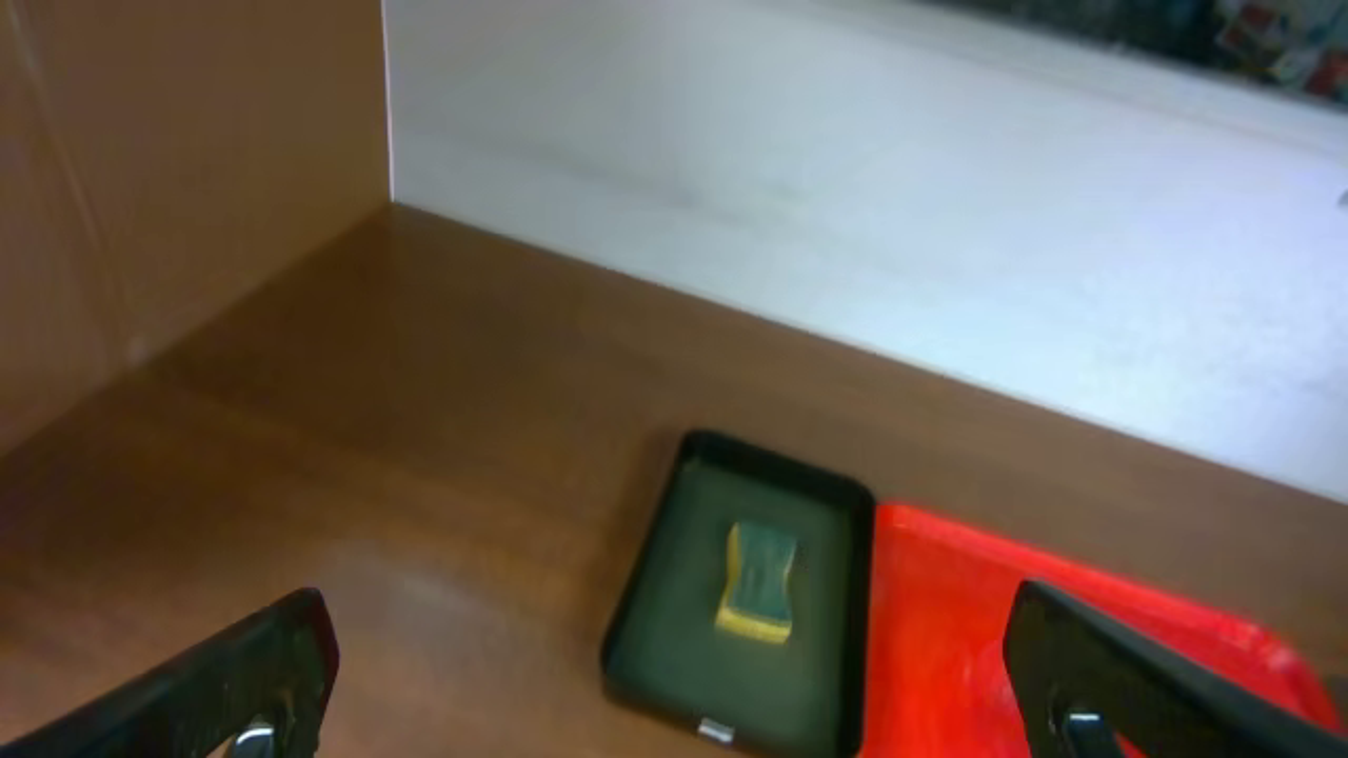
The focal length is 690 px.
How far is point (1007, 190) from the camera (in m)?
0.732
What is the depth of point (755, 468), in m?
0.659
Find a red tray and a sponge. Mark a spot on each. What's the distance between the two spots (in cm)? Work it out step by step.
Red tray: at (948, 569), depth ≈ 63.0 cm
Sponge: at (761, 548), depth ≈ 57.0 cm
Difference in the image plane ≈ 18.4 cm
Depth difference = 63.0 - 57.0 = 6.0 cm
Total distance = √(difference in the image plane² + depth difference²) = √(18.4² + 6.0²) = 19.4 cm
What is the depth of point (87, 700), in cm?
41.4
